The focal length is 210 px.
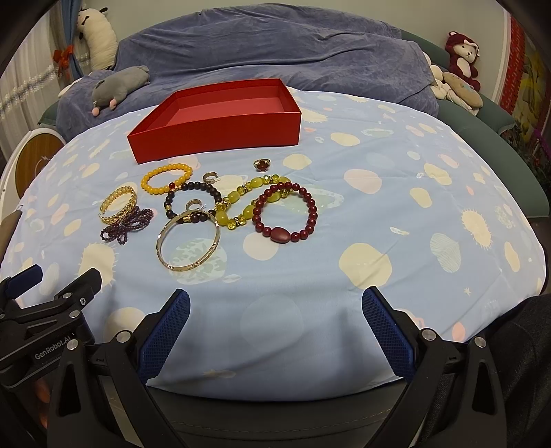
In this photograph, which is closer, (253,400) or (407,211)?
(253,400)

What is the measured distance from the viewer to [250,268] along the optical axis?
0.534 ft

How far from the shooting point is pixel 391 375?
0.354 feet

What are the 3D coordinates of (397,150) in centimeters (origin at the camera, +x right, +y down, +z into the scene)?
(19.5, -13.0, 28.6)

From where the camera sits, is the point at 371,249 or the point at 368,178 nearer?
the point at 371,249

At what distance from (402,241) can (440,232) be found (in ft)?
0.202

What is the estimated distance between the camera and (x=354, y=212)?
0.655 feet

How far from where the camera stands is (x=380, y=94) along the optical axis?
803mm

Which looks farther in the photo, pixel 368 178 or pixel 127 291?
pixel 368 178

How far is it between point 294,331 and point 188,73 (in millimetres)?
1467

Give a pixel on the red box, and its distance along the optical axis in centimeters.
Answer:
[221,128], 24.2 centimeters

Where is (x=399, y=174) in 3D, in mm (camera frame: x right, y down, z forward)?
(164, -76, 244)

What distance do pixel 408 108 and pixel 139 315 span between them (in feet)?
2.442

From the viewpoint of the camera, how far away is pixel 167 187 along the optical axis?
218 mm

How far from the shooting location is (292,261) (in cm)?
16.7

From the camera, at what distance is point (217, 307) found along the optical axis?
14.2 centimetres

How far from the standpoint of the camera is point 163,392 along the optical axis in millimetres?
102

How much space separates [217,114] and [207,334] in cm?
38.6
